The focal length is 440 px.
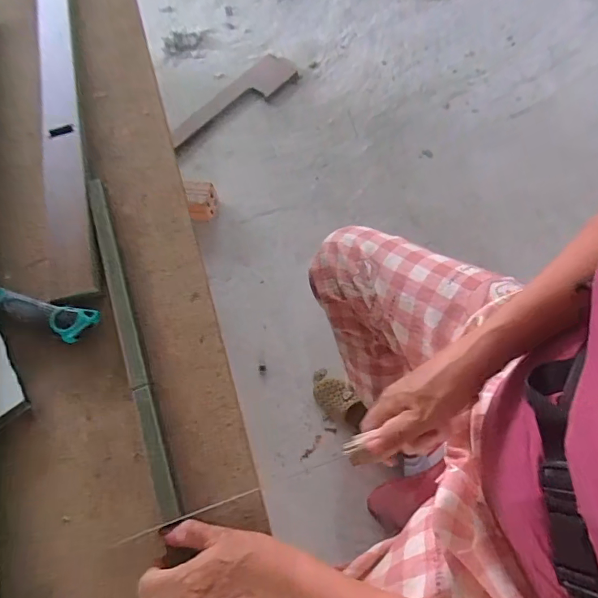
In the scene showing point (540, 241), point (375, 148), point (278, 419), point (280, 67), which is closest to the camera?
point (278, 419)

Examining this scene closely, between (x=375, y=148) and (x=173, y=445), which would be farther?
(x=375, y=148)

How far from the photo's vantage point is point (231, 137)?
137.6cm

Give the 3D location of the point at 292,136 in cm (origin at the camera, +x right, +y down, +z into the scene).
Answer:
(-2.0, -50.0, 136.4)

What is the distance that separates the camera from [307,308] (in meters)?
1.115

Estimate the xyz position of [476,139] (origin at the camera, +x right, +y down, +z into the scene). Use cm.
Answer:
(53.9, -48.3, 132.5)

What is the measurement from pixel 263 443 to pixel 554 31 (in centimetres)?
169.0

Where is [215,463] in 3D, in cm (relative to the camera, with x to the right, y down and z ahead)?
(-7.6, 15.1, 39.8)

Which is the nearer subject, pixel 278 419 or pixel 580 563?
pixel 580 563

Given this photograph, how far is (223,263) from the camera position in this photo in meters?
1.182

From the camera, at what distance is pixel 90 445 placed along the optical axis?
41.9 cm

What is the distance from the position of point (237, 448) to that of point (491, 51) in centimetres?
165.6

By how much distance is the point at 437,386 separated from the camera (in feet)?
1.140

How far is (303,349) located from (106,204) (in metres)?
0.631

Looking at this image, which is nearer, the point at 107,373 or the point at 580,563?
the point at 580,563

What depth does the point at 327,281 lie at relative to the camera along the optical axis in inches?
25.17

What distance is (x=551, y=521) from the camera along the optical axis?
0.292 meters

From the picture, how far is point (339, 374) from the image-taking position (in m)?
1.004

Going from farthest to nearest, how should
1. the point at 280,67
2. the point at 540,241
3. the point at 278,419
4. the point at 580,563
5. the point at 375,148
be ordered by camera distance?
the point at 280,67
the point at 375,148
the point at 540,241
the point at 278,419
the point at 580,563

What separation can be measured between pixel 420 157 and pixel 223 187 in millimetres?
579

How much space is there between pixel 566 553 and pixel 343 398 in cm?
66.6

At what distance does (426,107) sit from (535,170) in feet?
1.314

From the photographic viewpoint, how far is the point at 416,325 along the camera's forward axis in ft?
1.765
